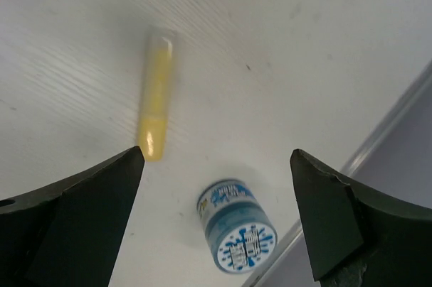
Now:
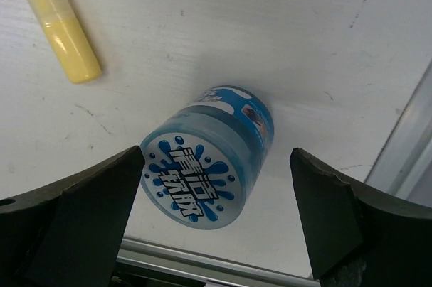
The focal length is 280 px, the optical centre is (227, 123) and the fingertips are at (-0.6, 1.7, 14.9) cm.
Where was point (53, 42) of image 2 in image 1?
[145, 132]
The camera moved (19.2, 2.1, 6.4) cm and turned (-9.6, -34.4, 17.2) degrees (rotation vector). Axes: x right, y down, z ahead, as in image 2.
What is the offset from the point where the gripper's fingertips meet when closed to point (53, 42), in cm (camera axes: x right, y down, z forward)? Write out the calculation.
In image 1: (145, 132)
Lens distortion: small
Corrected for the turn = (145, 132) rotated by (9.6, 34.4, -17.2) degrees = (315, 82)
Shift in x = 315 - 53 = 262 px
Pixels from centre = 315 - 227 = 88 px
Depth = (focal length * move right - pixels from centre * move ahead) / shift = (280 * 19.2 - 88 * 6.4) / 262 = (5376 - 563.2) / 262 = 4812.8 / 262 = 18.4 cm
Right of the camera ~ -11.7 cm
Down from the camera ~ -5.4 cm
From the fingertips = (right, down, depth) - fingertips = (-11.7, -5.4, 18.4) - (-0.6, 1.7, 14.9) = (-11.1, -7.1, 3.5) cm
Would closing now pinch that exact spot? no
